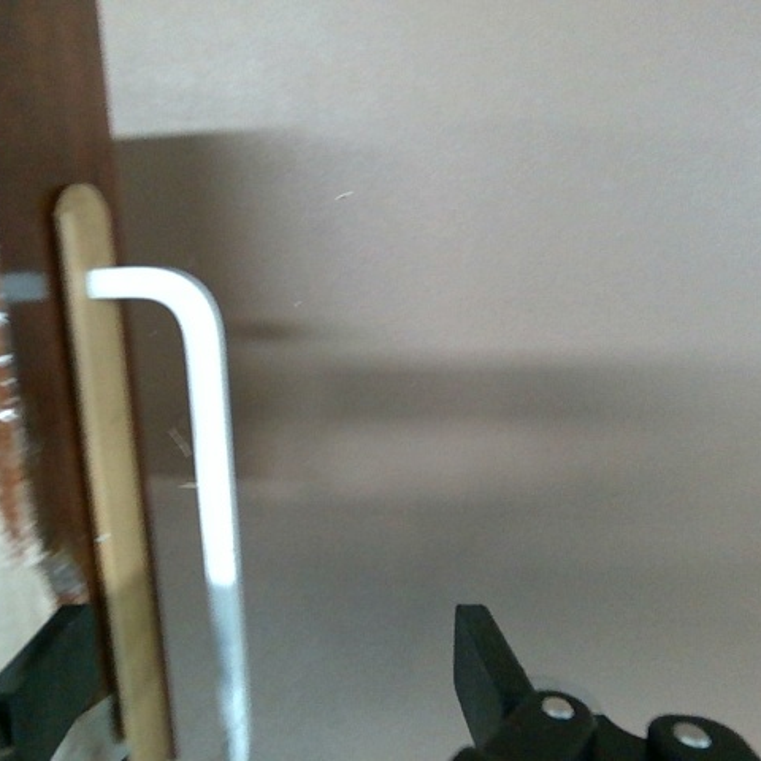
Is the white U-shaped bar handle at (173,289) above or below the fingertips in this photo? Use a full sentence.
In the photo, the white U-shaped bar handle at (173,289) is above the fingertips.

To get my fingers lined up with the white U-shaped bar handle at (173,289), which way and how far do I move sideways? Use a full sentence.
Lining my fingers up with the white U-shaped bar handle at (173,289) takes a sideways move of 0.021 meters to the left.

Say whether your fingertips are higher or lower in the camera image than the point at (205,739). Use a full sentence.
The fingertips are higher in the camera image.

